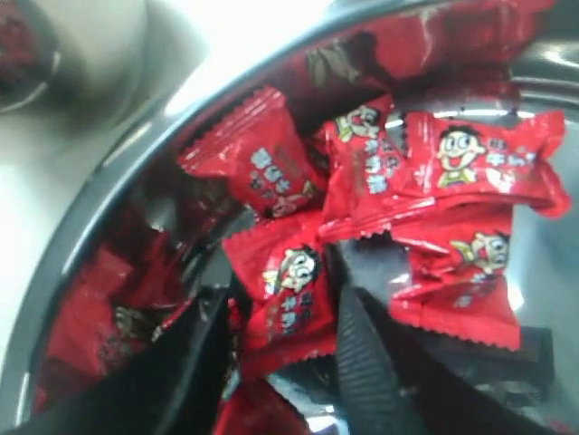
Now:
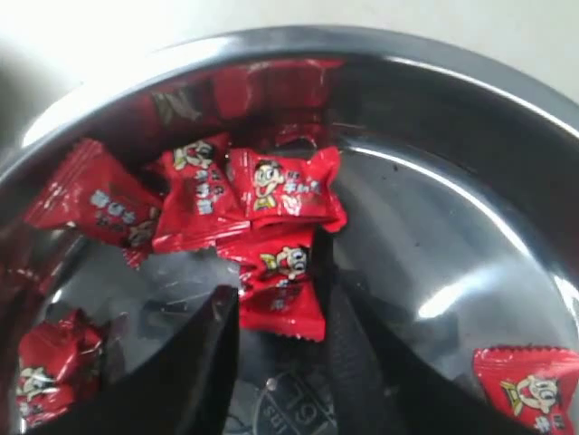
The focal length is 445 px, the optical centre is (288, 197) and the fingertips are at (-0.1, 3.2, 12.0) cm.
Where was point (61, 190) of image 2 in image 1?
[226, 139]
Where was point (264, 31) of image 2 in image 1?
out of view
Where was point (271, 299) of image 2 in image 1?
[456, 295]
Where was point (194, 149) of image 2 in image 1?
[359, 116]
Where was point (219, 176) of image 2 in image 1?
[391, 146]
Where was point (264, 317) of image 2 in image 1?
[444, 315]
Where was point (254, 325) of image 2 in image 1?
[431, 323]
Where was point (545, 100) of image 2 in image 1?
out of view
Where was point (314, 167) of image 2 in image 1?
[523, 135]
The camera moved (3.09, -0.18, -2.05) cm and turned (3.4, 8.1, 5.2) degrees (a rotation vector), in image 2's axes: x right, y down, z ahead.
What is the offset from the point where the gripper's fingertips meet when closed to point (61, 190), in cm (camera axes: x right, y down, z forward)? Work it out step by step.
Match in image 1: (226, 139)
Lens distortion: small
Without the rotation = (226, 139) rotated by (-3.4, -8.1, -5.2) degrees = (157, 173)
Parallax in x = 157 - 61 = 96 px
Pixels from centre = 157 - 288 = -131 px
Depth = (focal length · move right - pixels from centre · move ahead) / parallax = (445 · 3.09 - (-131) · (-2.05)) / 96 = (1375.05 - 268.55) / 96 = 1106.5 / 96 = 11.5 cm
Right of the camera = (x - centre x) · depth / focal length = (61 - 288) · 11.5 / 445 = -5.9 cm
Down from the camera = (y - centre y) · depth / focal length = (190 - 197) · 11.5 / 445 = -0.2 cm
From the fingertips = (right, down, depth) - fingertips = (-5.9, -0.2, 11.5) - (-0.1, 3.2, 12.0) = (-5.8, -3.4, -0.5) cm
Would closing now pinch that exact spot? no
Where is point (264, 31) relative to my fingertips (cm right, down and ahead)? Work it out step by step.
Match in image 1: out of view, so can't triangulate
Depth ≈ 11.4 cm
Right of the camera = (x - centre x) · depth / focal length = (264 - 288) · 11.4 / 445 = -0.6 cm
Down from the camera = (y - centre y) · depth / focal length = (31 - 197) · 11.4 / 445 = -4.3 cm
From the fingertips = (right, down, depth) - fingertips = (-0.6, -4.3, 11.4) - (-0.1, 3.2, 12.0) = (-0.5, -7.5, -0.6) cm
Would closing now pinch that exact spot? no
